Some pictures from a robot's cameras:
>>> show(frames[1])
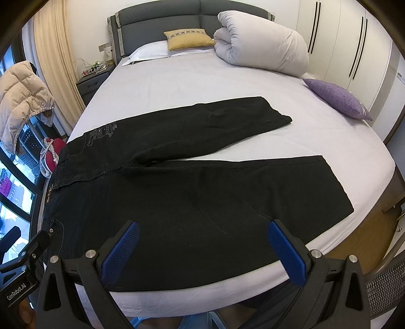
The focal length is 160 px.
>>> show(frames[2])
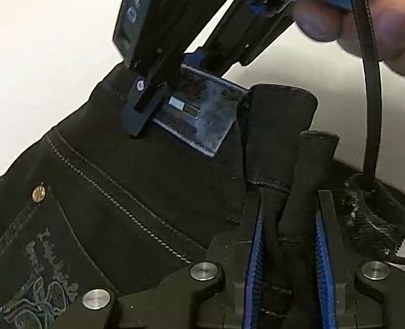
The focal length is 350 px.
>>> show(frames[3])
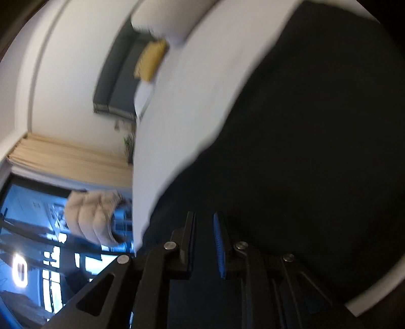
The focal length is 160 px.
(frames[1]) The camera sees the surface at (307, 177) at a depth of 32 cm.
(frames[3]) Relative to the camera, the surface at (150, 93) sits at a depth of 114 cm.
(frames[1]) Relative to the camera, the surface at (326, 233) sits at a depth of 24 cm.
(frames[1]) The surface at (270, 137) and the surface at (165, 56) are 124 cm apart.
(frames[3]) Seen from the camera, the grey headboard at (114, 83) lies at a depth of 133 cm.
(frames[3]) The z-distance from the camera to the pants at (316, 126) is 9 cm.
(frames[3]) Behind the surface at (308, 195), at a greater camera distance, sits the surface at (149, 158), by 46 cm.
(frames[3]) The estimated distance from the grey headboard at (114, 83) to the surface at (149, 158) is 151 cm.
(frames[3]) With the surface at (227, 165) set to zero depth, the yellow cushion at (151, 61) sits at 81 cm.
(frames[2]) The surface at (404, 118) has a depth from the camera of 25 cm.
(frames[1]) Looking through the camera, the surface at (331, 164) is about 35 cm away.
